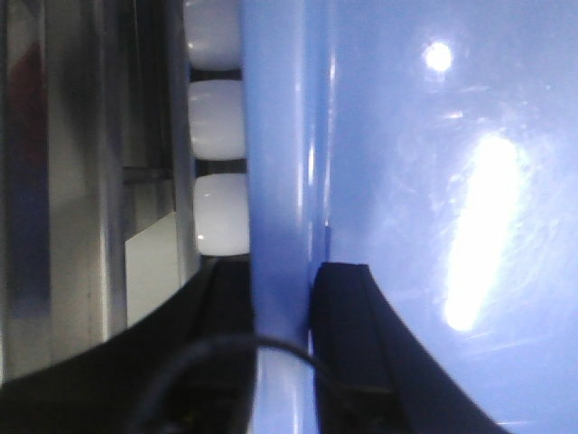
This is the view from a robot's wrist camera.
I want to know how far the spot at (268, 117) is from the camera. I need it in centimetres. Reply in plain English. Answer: The depth is 9.0 cm.
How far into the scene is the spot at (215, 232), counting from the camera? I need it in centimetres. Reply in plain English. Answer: The spot at (215, 232) sits about 16.4 cm away.
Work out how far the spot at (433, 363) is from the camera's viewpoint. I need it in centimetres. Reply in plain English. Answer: Estimated at 7.4 cm.
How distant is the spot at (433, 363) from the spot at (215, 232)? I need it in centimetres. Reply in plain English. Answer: Just about 10.4 cm.
